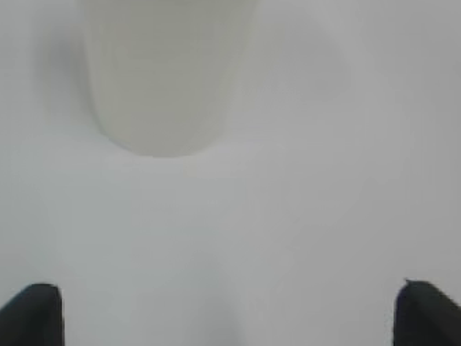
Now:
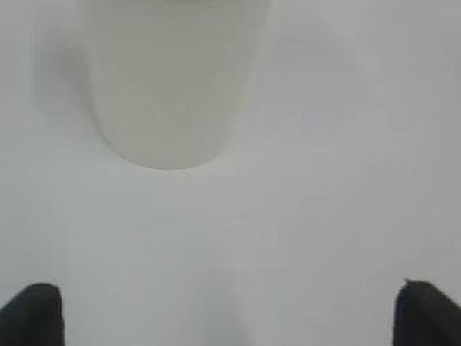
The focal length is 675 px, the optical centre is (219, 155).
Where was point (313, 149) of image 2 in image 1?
[304, 138]
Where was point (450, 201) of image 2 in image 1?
[437, 186]
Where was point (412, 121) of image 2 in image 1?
[400, 111]
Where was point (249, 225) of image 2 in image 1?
[244, 210]
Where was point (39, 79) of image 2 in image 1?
[38, 71]
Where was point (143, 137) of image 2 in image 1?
[141, 126]
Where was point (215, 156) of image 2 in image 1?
[210, 145]
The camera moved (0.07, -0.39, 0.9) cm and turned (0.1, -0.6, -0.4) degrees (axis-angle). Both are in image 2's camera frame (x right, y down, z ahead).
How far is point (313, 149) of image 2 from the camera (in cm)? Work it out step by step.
Match in image 1: (304, 138)
Lens distortion: small
With the camera's turn undone = (304, 138) rotated by (-0.1, 0.6, 0.4) degrees = (311, 140)
Disparity in y = 140 - 149 = -9 px, too small to triangulate
Estimated depth ~ 26.3 cm
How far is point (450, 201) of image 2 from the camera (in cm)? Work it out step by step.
Match in image 1: (437, 186)
Lens distortion: small
With the camera's turn undone = (437, 186) rotated by (-0.1, 0.6, 0.4) degrees = (445, 189)
Disparity in y = 189 - 201 = -12 px
Pixels from centre = 189 - 155 = 34 px
Depth = (focal length * move down - pixels from centre * move ahead) / disparity = (675 * (-0.39) - 34 * 0.9) / (-12) = (-263.25 - 30.6) / (-12) = -293.85 / (-12) = 24.5 cm
